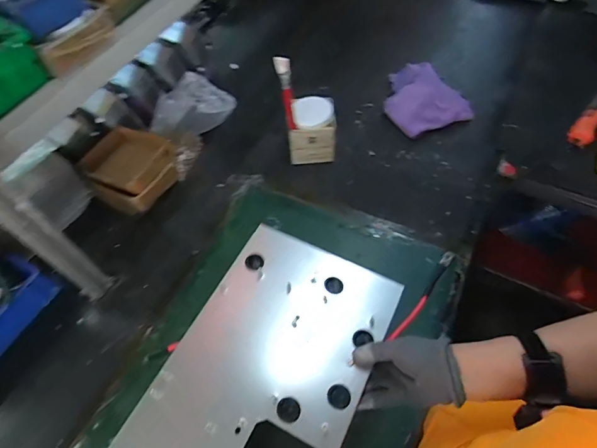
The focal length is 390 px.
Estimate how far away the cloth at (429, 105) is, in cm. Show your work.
Opposite edges: (409, 63), (467, 121)
True size ≈ 21.6 cm
Apparent size = √((467 - 409)² + (121 - 63)²) = 82 px
Depth = focal length × true size / apparent size = 390 × 21.6 / 82 = 102.7 cm
